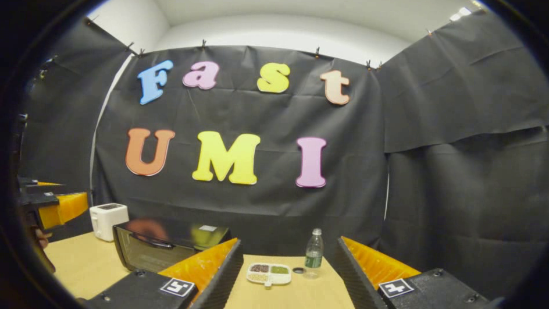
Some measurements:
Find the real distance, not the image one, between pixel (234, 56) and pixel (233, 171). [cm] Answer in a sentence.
The distance from pixel (234, 56) to pixel (233, 171) is 93.0 cm.
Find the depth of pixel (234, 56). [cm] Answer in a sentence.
Pixel (234, 56) lies at roughly 115.1 cm from the camera.
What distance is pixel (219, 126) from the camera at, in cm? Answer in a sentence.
Pixel (219, 126) is at a depth of 102.0 cm.
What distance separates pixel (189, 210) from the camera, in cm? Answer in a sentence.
In this image, the depth of pixel (189, 210) is roughly 85.4 cm.
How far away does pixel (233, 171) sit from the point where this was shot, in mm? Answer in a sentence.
The camera sees pixel (233, 171) at a depth of 956 mm.
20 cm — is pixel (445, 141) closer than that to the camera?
nope
